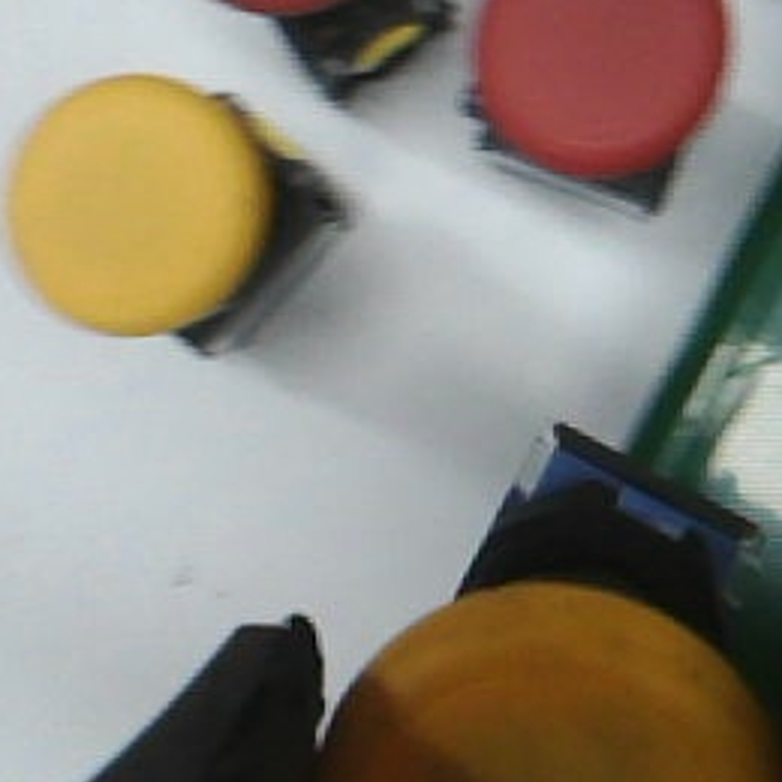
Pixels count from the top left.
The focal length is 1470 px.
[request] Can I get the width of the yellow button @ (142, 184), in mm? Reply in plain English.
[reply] The real width of the yellow button @ (142, 184) is roughly 37 mm.
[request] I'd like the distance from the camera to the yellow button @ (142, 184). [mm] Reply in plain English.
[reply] The distance between the lens and the yellow button @ (142, 184) is 215 mm.
